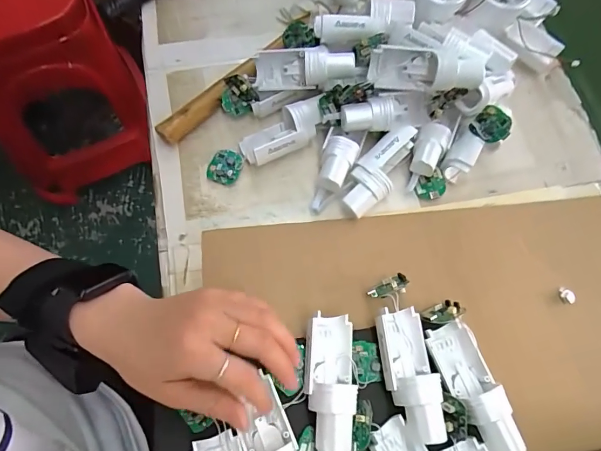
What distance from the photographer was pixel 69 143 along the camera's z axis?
49.05 inches

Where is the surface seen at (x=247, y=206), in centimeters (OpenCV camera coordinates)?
(-4.8, -1.7, 36.5)

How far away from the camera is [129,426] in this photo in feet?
1.35

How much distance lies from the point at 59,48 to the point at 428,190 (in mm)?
747

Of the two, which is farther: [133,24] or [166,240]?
[133,24]

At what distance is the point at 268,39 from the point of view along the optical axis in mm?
415

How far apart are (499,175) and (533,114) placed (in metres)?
0.08

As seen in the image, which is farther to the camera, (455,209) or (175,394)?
(455,209)

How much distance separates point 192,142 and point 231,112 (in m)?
0.05

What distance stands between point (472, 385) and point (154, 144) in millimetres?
337

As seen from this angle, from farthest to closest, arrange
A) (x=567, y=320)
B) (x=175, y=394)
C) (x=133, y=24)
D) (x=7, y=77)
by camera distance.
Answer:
1. (x=133, y=24)
2. (x=7, y=77)
3. (x=567, y=320)
4. (x=175, y=394)

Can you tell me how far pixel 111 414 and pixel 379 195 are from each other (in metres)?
0.33

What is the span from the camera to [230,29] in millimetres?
431

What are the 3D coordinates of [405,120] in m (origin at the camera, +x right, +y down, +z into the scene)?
(0.099, -0.099, 0.380)

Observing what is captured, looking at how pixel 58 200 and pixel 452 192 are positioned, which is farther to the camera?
pixel 58 200

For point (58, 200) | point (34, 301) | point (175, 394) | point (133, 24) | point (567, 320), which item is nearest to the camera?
point (175, 394)

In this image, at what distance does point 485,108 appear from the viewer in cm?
36.4

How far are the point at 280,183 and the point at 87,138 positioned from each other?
42.65 inches

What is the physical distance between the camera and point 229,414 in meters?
0.25

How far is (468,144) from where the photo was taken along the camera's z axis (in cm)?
37.1

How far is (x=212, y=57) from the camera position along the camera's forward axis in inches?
16.71

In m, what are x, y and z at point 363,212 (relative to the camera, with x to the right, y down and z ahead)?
(0.056, -0.012, 0.358)

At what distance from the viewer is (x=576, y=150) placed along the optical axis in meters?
0.41
